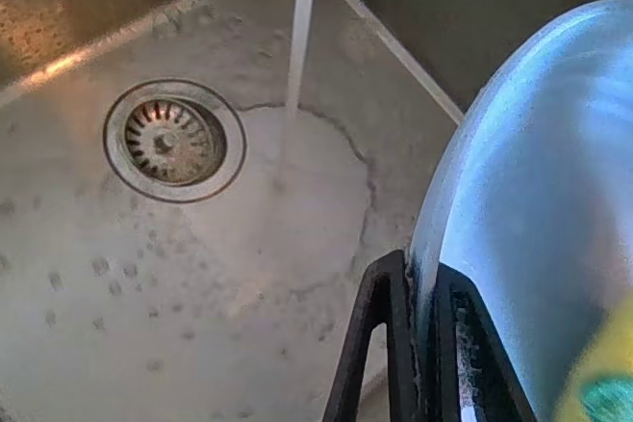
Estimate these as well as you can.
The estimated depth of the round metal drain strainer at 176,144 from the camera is 52.5cm.
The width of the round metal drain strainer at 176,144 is 11.3cm.
